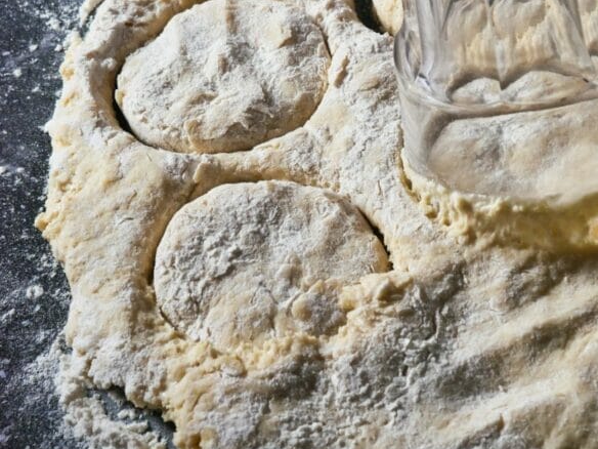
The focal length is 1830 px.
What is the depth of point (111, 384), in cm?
53.6
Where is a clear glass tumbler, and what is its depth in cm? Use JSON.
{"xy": [517, 26], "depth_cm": 54.8}
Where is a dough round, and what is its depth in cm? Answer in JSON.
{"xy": [261, 262], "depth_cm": 54.3}
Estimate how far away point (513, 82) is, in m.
0.55
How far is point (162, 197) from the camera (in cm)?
56.6
